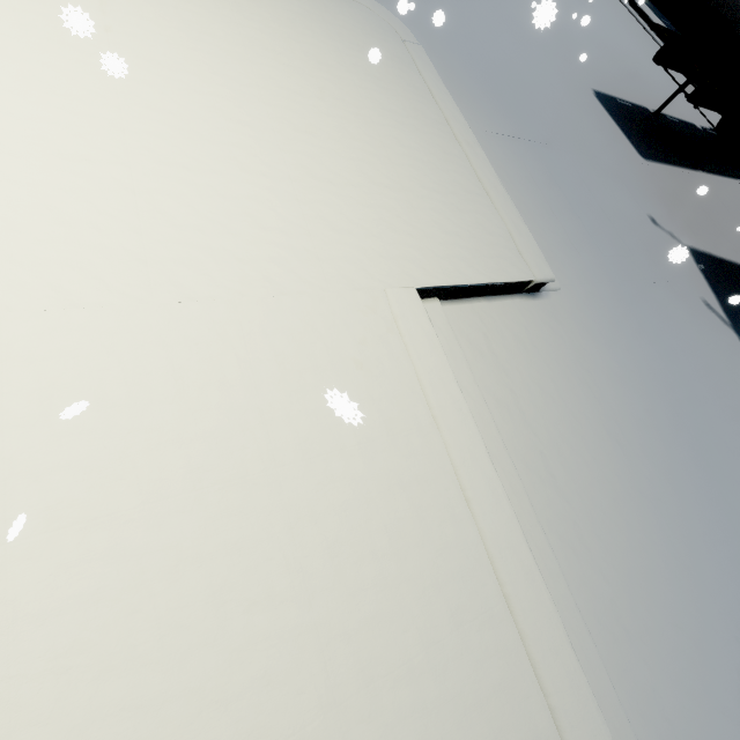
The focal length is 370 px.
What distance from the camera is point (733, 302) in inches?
160

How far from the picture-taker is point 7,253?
220cm

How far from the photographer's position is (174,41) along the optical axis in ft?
11.7

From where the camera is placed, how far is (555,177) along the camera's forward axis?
612 centimetres

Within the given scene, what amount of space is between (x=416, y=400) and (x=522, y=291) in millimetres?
2369

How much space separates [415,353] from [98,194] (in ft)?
8.39

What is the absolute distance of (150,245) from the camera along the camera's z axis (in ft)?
8.43

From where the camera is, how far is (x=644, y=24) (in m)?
15.1

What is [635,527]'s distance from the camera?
3.53m

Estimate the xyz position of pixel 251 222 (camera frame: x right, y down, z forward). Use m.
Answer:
(-0.96, -1.19, 3.00)

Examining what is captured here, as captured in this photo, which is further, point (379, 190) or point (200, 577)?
point (379, 190)

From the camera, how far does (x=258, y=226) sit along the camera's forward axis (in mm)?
3010

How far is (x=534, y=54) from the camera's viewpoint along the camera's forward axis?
8.40 metres

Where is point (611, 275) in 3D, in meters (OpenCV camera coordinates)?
(3.55, -1.39, 5.44)

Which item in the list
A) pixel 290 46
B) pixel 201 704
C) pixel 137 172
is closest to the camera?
pixel 201 704

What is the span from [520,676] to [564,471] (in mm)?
1778

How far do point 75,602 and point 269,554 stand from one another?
0.87 m

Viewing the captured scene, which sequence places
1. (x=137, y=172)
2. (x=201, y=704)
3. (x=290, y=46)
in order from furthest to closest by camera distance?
(x=290, y=46)
(x=137, y=172)
(x=201, y=704)

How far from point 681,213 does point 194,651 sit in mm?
10484

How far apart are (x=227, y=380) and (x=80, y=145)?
2.12 metres

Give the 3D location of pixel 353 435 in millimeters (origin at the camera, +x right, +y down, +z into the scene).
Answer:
(-116, 450, 2551)

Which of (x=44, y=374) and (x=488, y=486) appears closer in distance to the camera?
(x=44, y=374)
